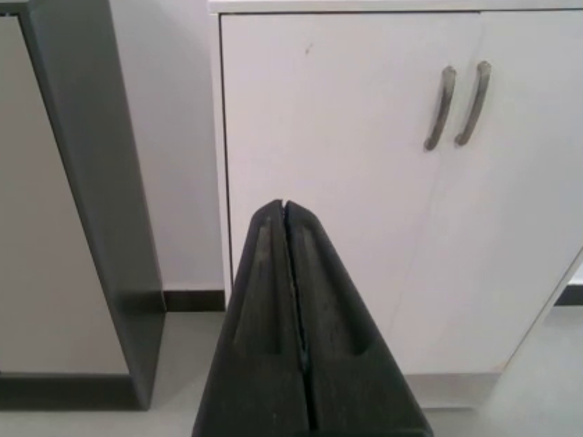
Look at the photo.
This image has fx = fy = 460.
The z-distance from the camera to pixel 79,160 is 51.0 centimetres.
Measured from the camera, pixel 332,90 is 45.9 centimetres away.
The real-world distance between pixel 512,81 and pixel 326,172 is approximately 20.1 centimetres.
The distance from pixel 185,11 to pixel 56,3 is 23.1 centimetres.
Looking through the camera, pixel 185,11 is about 64.9 centimetres away.
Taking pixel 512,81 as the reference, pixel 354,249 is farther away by 12.5 centimetres.
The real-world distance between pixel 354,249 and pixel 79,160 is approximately 35.5 centimetres.
